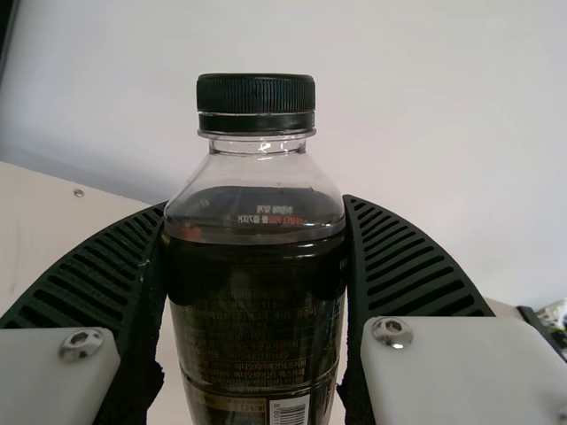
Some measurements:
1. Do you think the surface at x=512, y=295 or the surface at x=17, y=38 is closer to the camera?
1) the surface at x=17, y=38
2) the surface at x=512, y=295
1
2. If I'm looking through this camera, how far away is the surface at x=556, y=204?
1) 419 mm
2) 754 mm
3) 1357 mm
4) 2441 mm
2
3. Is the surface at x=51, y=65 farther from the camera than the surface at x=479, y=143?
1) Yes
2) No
2
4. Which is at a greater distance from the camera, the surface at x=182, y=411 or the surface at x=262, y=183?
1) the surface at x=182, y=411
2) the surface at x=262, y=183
1
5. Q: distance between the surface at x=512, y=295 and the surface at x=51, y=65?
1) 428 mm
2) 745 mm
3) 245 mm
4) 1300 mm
4
